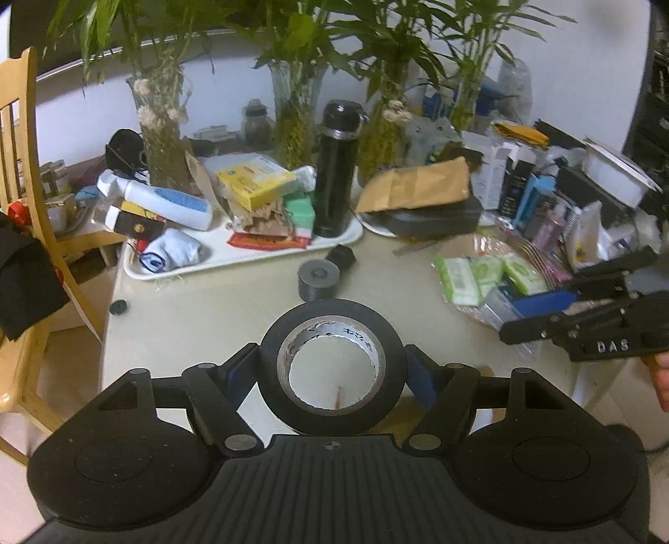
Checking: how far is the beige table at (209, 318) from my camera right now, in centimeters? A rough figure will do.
41 cm.
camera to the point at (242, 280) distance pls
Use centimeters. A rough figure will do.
The camera is 46 cm from the point at (242, 280).
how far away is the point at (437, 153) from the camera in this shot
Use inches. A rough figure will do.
Approximately 26 in.
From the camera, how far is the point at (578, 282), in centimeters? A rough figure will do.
I'd estimate 19 cm.
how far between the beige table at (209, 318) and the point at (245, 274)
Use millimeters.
99 mm
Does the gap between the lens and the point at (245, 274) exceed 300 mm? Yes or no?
Yes.
